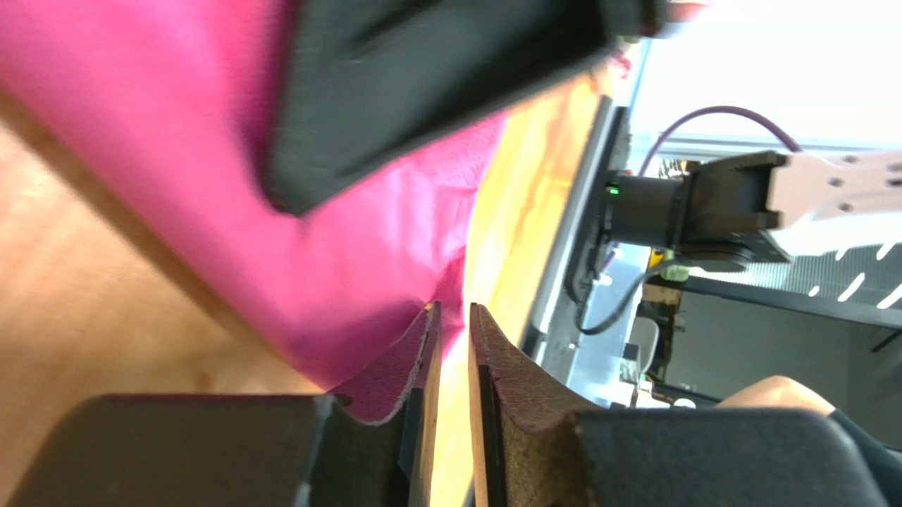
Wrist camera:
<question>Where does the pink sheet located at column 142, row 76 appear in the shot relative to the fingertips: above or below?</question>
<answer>above</answer>
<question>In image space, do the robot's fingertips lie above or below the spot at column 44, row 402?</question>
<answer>above</answer>
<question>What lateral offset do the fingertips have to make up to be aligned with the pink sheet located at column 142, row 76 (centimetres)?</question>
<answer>5.1 left</answer>
